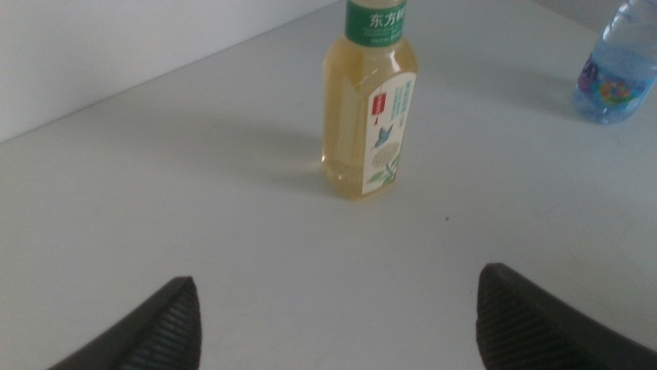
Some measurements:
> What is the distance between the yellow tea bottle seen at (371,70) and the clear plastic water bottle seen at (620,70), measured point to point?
roughly 27.9 centimetres
